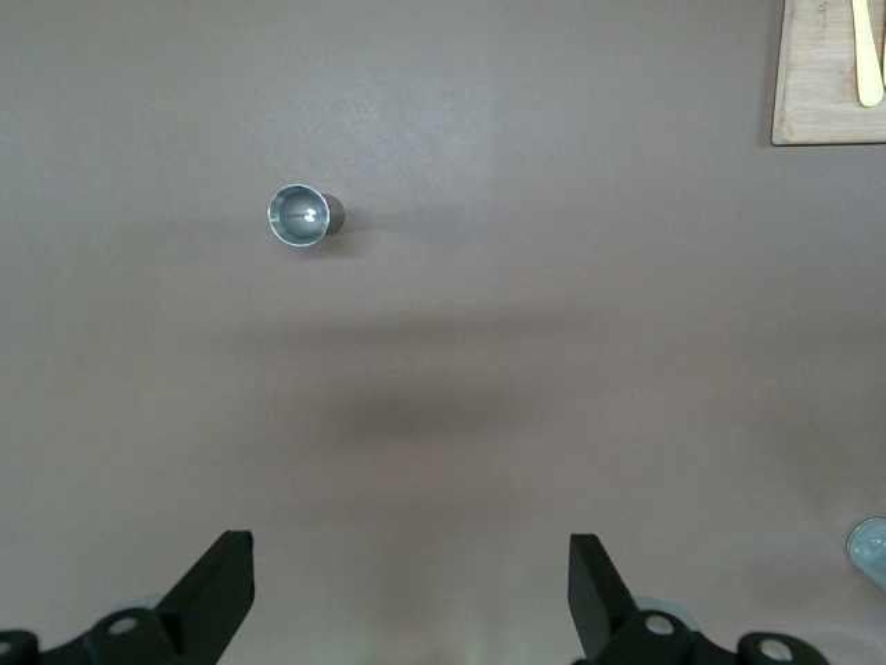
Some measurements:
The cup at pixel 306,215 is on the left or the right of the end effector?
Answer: left
